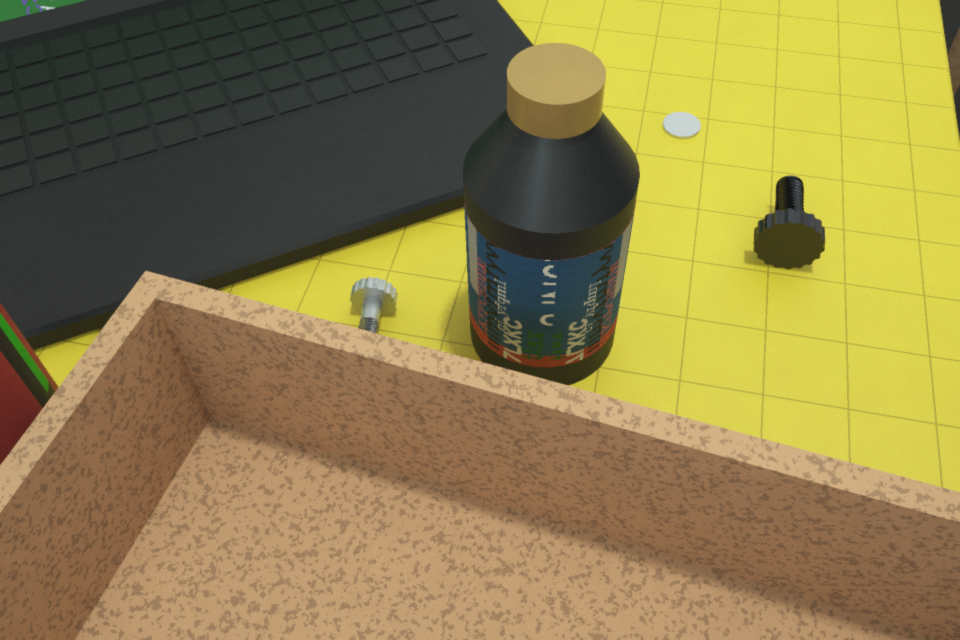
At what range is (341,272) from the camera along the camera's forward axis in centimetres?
39.9

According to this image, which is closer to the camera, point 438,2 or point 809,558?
point 809,558

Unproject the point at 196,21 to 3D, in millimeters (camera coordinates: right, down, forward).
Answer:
(-154, -162, 495)

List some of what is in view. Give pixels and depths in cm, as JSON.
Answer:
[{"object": "bottle", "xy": [549, 219], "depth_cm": 28.8}, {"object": "bolt", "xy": [373, 301], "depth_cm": 37.1}]

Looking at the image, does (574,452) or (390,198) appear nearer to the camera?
(574,452)

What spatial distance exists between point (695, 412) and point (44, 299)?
267 mm

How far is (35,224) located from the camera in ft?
1.324

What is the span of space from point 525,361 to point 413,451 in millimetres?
58

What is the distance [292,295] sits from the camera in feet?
1.283

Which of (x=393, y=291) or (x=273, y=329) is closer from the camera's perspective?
(x=273, y=329)

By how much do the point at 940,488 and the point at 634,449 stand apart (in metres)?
0.082

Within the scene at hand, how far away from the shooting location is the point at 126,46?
19.00 inches

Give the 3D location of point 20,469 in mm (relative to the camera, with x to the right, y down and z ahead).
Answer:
(-129, 42, 257)

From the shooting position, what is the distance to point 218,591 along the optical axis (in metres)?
0.308

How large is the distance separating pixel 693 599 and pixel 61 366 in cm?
26.1

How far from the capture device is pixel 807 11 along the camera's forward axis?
0.510 metres

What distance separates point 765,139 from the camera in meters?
0.446

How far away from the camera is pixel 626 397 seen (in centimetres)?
35.6
